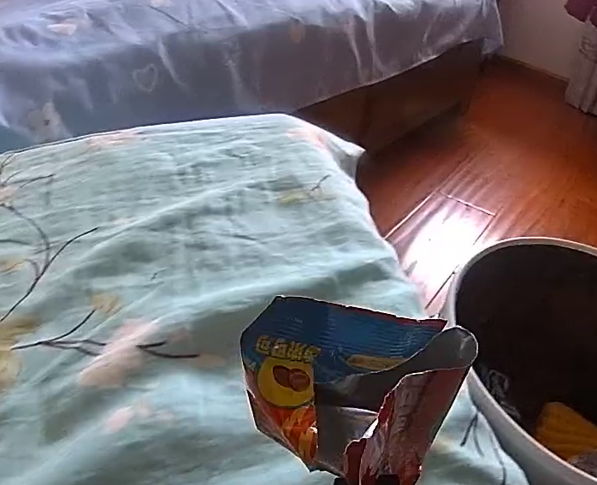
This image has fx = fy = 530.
Is point x=142, y=198 located more distant from the camera compared to point x=121, y=276?

Yes

Need depth of point x=138, y=191 from the camera.

Roughly 31.9 cm

I'm trying to figure out how much farther back point x=300, y=17 is than point x=249, y=188. Any idea?

Roughly 51.3 cm

Find which of point x=594, y=209 and point x=458, y=382 lies farther from the camera.

Point x=594, y=209

Roughly how far is point x=249, y=188 from point x=458, y=382 in the actual scene?

Roughly 22.6 cm

